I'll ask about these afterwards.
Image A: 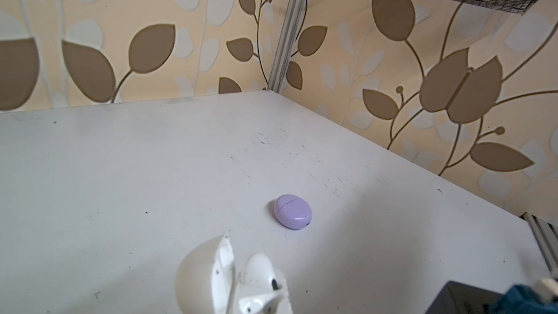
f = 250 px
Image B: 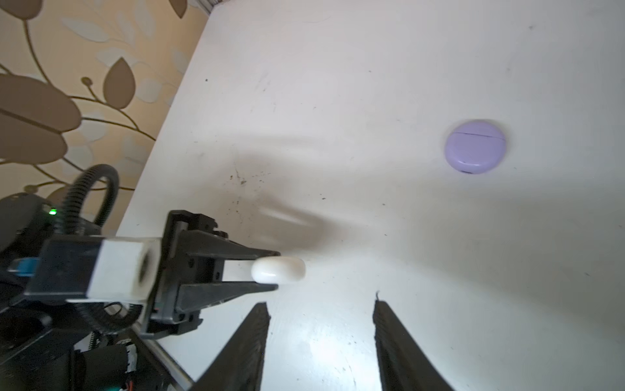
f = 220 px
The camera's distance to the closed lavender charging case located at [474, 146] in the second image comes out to 8.1 in.
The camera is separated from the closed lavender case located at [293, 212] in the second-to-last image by 12.1 in.
